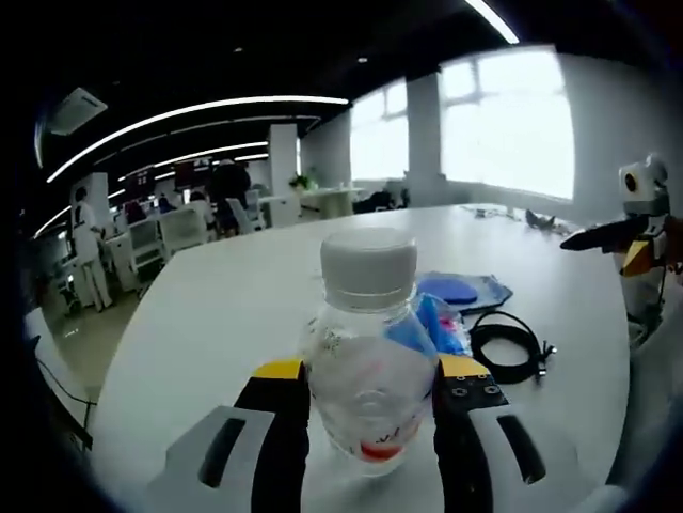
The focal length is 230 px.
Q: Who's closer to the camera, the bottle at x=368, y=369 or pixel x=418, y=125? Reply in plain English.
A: That would be the bottle at x=368, y=369.
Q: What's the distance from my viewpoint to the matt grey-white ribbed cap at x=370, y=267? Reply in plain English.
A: Its depth is about 0.07 m.
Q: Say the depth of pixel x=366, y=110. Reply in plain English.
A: About 3.63 m from the camera.
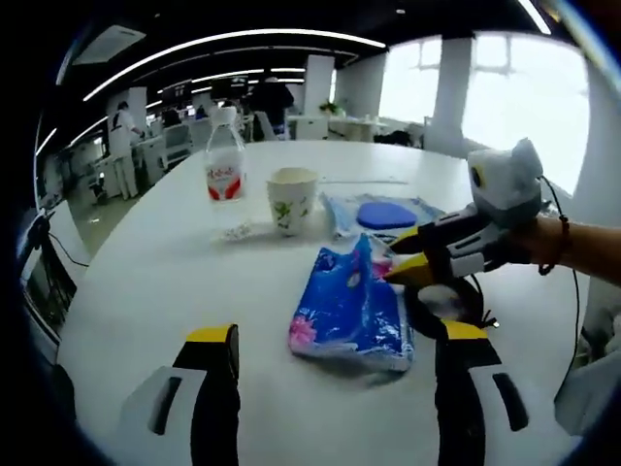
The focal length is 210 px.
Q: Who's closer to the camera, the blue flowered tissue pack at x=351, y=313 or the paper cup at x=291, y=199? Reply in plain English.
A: That would be the blue flowered tissue pack.
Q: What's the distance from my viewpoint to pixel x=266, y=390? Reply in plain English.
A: Its depth is about 0.12 m.
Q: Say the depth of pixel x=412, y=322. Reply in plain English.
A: About 0.18 m from the camera.
